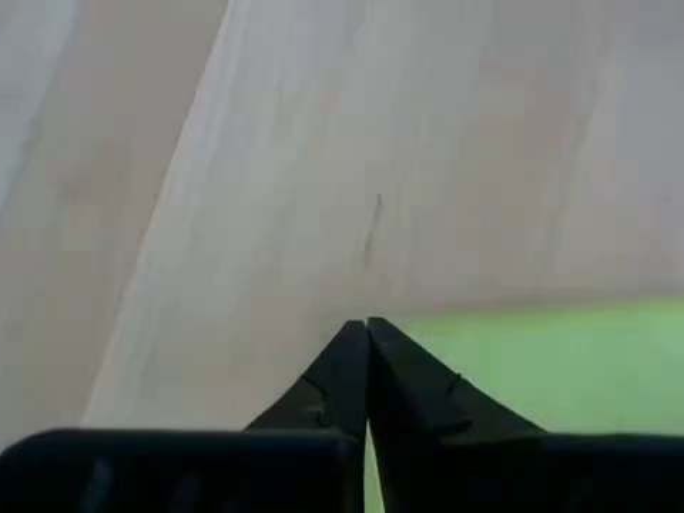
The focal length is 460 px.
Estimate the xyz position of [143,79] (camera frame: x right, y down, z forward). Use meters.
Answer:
(-0.067, -0.059, 0.152)

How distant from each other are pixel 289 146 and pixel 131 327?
7.9 cm

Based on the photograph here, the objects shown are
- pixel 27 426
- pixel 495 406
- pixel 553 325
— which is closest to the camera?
pixel 495 406

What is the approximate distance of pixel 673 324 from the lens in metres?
0.175

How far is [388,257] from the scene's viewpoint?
160 millimetres

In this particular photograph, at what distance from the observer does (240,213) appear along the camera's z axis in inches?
6.01

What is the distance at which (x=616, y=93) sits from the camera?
0.182m

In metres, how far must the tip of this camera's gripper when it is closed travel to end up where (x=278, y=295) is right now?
0.051

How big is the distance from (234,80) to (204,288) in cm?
7.1

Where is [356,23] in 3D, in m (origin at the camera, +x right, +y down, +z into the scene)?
(0.005, -0.083, 0.164)

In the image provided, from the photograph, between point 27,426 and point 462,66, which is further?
point 462,66

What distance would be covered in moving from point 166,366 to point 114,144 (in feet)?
0.245

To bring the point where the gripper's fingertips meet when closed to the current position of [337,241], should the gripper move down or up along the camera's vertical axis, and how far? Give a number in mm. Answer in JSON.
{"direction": "up", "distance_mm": 25}

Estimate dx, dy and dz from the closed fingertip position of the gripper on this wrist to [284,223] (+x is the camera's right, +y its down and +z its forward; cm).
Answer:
(-2.5, -3.1, 4.5)

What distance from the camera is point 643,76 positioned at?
0.185m

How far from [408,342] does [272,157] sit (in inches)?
3.51

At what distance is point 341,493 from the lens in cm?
3.6

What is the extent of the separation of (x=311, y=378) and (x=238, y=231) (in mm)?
88

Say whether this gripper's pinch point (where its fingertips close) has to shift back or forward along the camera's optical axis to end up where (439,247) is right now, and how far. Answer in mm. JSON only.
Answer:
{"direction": "forward", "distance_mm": 53}

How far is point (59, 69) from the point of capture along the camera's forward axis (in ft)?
0.486

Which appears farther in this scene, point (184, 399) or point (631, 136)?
point (631, 136)

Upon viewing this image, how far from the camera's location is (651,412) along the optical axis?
0.559ft

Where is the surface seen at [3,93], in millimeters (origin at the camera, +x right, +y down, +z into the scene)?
(-110, -53, 145)

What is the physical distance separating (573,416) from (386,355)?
0.116 meters

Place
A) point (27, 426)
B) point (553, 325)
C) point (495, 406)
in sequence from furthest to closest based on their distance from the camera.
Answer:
1. point (553, 325)
2. point (27, 426)
3. point (495, 406)

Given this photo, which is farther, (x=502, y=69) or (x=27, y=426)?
(x=502, y=69)

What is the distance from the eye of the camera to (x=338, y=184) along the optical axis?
159mm
